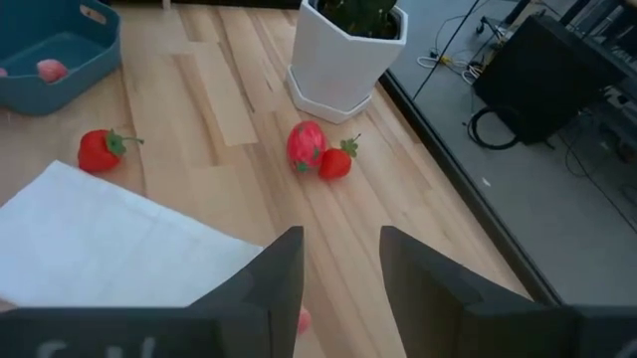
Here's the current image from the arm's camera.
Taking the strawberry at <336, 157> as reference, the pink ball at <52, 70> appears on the left side in the photo.
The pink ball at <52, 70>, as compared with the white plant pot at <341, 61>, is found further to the left in the image.
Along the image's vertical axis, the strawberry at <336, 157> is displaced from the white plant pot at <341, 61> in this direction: down.
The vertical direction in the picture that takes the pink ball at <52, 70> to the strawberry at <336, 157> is down.
